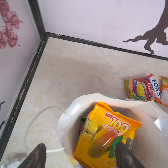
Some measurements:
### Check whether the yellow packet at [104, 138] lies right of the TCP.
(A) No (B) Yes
(B)

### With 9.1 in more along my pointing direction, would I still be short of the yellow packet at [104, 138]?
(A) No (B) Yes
(A)

